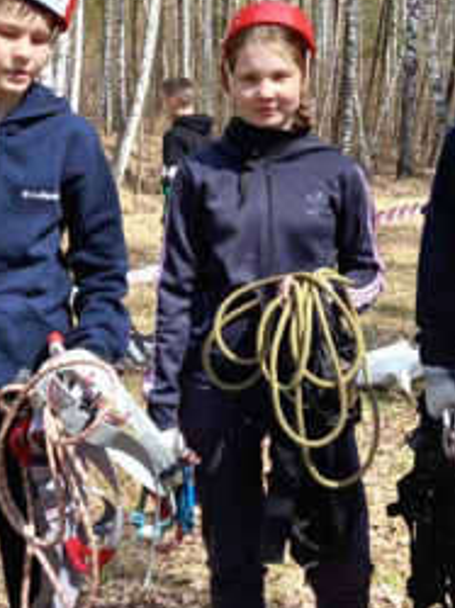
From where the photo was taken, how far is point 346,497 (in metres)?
2.35

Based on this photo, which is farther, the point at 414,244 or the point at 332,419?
the point at 414,244

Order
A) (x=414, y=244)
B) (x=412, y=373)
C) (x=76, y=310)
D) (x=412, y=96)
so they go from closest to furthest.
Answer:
(x=76, y=310) < (x=412, y=373) < (x=414, y=244) < (x=412, y=96)

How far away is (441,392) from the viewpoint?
91.3 inches

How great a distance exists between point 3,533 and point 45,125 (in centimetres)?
101

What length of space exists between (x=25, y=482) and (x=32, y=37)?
1061mm

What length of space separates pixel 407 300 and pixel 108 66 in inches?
455

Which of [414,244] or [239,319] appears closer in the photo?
[239,319]

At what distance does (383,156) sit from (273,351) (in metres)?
19.4

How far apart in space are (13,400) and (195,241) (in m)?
0.58

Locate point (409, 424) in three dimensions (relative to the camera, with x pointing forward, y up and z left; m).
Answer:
(5.19, -0.68, -1.06)

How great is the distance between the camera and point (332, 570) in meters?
2.40

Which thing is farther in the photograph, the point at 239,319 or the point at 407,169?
the point at 407,169

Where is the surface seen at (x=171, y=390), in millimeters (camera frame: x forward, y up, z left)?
(2319, -209, 136)

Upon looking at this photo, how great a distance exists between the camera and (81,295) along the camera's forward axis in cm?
227

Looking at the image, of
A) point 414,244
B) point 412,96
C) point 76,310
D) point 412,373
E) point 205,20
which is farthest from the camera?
point 205,20

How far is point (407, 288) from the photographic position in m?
8.37

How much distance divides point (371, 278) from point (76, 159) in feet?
2.77

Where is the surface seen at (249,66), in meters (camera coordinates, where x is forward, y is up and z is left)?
(2.21, 0.61, -0.05)

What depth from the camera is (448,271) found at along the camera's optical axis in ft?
7.64

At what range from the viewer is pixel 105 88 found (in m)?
18.1

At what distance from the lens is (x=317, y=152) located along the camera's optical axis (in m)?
2.33

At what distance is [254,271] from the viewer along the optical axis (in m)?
2.30
